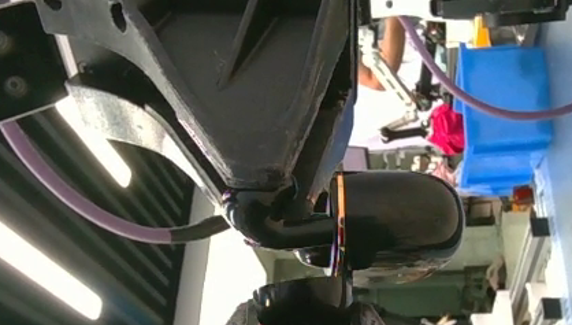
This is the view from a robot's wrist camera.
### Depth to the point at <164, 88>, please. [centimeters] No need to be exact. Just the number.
16

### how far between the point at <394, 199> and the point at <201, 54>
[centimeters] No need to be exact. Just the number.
7

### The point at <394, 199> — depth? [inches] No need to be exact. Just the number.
5

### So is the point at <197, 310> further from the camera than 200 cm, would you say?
yes

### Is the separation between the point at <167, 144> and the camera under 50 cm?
yes

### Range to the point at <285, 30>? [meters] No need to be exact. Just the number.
0.17

